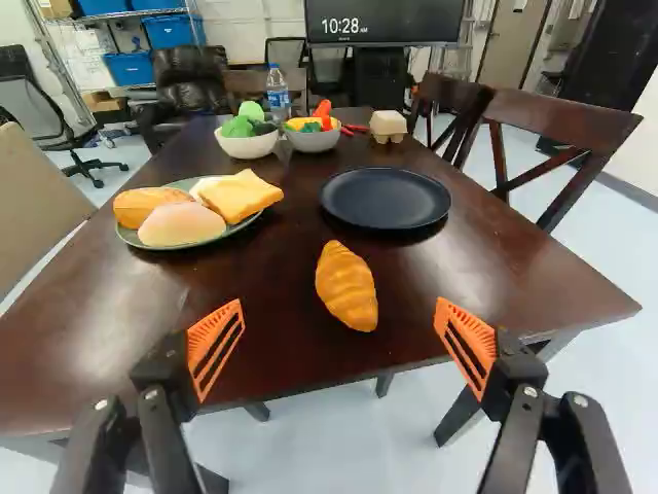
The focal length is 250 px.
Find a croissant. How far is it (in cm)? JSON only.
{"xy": [346, 287], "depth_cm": 27.0}
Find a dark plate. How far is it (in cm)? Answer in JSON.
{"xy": [386, 199], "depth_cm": 49.3}
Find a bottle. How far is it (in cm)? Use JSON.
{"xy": [279, 95], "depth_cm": 63.9}
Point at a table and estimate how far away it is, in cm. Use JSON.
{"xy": [279, 351], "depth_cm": 25.6}
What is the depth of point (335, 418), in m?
0.821
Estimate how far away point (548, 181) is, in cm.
223.7
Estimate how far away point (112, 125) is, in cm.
324.6
